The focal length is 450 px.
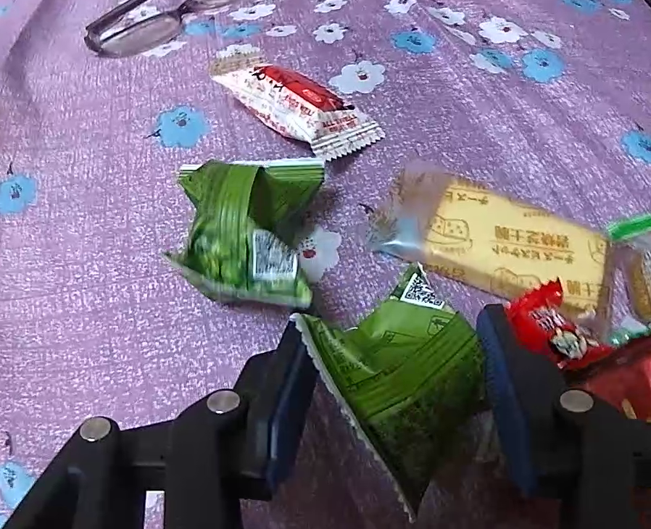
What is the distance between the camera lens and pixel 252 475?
7.2cm

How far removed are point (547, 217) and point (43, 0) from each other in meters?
0.37

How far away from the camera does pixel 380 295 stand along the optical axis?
0.473 ft

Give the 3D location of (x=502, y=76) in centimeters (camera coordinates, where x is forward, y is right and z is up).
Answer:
(19.0, 8.5, 9.1)

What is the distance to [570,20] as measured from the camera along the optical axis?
0.24m

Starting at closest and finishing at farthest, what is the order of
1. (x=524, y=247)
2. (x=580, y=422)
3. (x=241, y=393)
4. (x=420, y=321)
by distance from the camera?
(x=580, y=422)
(x=241, y=393)
(x=420, y=321)
(x=524, y=247)

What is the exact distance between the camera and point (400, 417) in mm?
95

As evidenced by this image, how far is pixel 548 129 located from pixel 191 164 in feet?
0.52

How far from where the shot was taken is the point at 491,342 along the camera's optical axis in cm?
10.3

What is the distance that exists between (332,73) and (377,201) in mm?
79

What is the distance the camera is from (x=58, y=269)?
147 millimetres

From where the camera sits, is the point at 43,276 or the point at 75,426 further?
the point at 43,276

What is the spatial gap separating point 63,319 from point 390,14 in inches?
9.00

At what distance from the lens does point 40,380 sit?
12.5 centimetres

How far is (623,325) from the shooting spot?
0.437 ft

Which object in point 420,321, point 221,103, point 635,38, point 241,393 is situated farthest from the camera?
point 635,38

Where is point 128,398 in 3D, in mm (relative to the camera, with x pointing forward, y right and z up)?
(125, -62, -43)

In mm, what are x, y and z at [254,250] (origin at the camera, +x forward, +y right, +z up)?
(122, -19, 4)

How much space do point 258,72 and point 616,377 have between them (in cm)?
17.2

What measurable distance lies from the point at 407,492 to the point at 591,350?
64 mm

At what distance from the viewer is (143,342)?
135mm

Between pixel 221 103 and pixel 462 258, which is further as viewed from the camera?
pixel 221 103

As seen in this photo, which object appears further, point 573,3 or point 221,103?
point 573,3
